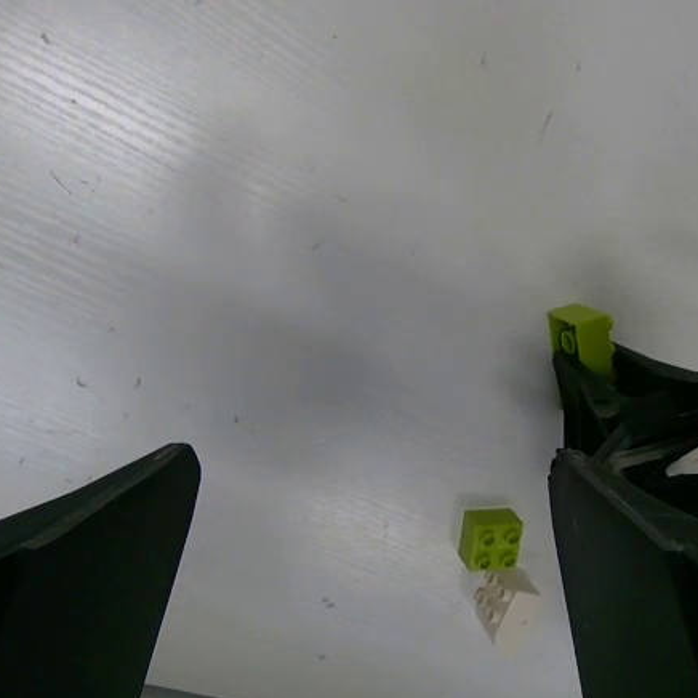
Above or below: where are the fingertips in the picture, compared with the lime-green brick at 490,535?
above

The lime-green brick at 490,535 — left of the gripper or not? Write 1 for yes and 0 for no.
0

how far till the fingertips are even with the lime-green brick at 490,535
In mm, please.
87 millimeters

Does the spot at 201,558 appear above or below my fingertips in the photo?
below

